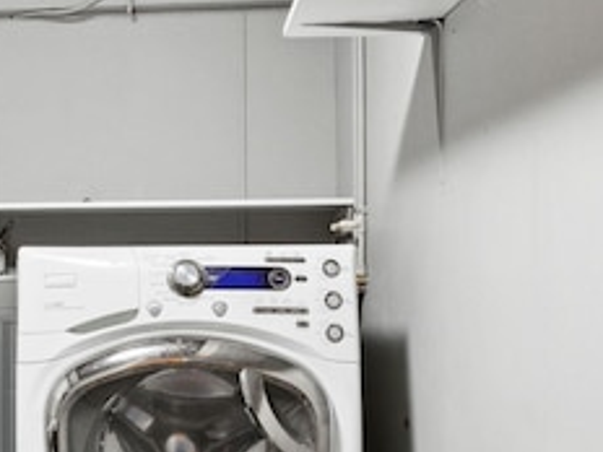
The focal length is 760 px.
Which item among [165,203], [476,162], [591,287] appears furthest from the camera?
[165,203]

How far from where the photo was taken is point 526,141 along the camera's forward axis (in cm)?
120

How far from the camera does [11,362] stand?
73.7 inches

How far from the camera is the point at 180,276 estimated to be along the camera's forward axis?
5.00ft

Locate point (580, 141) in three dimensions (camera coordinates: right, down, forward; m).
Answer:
(0.33, -0.10, 1.05)

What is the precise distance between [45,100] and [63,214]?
1.32 ft

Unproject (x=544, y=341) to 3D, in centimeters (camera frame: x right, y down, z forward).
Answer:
(32, 16, 113)

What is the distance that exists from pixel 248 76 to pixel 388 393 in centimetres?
125

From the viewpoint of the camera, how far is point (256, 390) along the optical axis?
60.4 inches

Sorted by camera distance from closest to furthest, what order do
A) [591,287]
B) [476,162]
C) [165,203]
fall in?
[591,287], [476,162], [165,203]

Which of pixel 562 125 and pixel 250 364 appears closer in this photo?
pixel 562 125

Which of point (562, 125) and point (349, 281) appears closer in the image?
point (562, 125)

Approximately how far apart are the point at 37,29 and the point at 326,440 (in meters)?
1.77

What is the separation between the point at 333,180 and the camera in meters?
2.66

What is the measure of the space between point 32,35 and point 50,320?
1417 millimetres

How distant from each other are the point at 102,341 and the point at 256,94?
1.36 m

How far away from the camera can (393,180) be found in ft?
6.28

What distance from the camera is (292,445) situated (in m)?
1.53

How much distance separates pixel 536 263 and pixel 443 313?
40 centimetres

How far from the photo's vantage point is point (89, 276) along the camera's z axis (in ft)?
4.94

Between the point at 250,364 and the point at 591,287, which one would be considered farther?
the point at 250,364

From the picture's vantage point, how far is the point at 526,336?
3.87 feet

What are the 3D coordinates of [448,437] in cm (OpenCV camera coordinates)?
(26, 40, 149)
